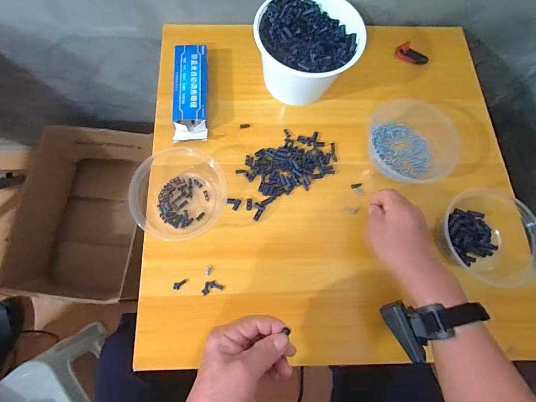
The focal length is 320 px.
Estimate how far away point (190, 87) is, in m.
0.532
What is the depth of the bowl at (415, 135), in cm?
51.3
